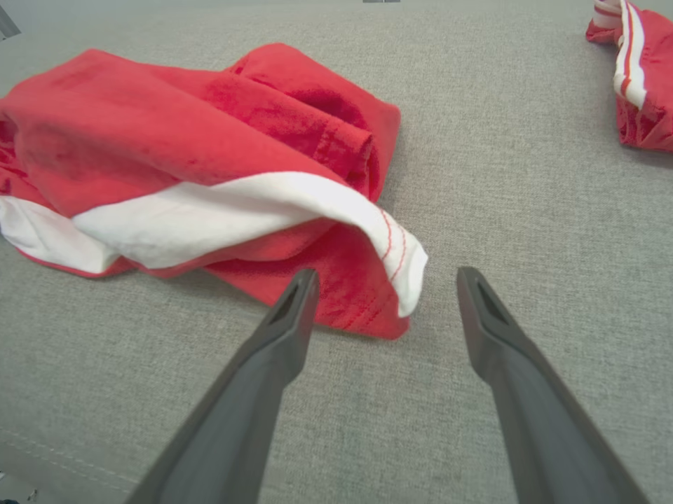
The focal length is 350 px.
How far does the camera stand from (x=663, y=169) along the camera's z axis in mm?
166

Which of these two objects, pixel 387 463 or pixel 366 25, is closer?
pixel 387 463

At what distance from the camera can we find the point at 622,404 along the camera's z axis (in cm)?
11.9

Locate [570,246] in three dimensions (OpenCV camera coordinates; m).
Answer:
(0.111, -0.003, 0.153)

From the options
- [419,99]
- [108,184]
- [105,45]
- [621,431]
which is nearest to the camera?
[621,431]

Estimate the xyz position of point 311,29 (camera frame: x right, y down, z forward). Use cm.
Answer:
(-2.3, -20.5, 31.7)

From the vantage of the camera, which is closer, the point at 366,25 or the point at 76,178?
the point at 76,178

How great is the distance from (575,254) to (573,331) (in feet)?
0.12

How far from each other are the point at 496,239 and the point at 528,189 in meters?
0.04

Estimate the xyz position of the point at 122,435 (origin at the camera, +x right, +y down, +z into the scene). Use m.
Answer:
(-0.094, 0.081, 0.160)

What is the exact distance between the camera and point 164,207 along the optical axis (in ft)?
0.48

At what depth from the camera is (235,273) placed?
0.16 m

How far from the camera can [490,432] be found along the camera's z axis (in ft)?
0.42

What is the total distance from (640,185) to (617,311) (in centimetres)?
7.8

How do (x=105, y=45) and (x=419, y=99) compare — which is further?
(x=105, y=45)

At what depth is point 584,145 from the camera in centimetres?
18.4

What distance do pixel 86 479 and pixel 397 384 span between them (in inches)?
5.77

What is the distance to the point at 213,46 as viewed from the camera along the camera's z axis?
0.33 meters

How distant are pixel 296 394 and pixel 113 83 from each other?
0.15 metres

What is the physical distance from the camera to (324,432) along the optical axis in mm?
141

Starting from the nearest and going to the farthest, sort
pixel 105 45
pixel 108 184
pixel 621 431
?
1. pixel 621 431
2. pixel 108 184
3. pixel 105 45

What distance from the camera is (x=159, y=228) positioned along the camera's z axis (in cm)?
14.6

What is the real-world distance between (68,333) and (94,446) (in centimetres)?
5.9
